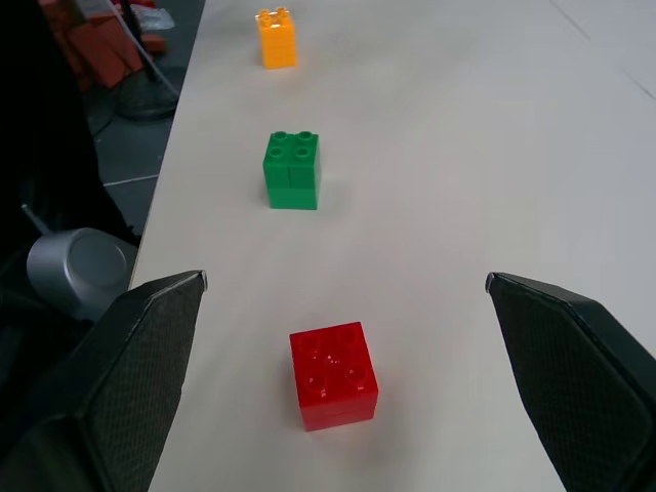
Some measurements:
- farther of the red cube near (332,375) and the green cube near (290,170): the green cube
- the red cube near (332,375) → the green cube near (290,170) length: 5 inches
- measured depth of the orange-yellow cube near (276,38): 14 inches
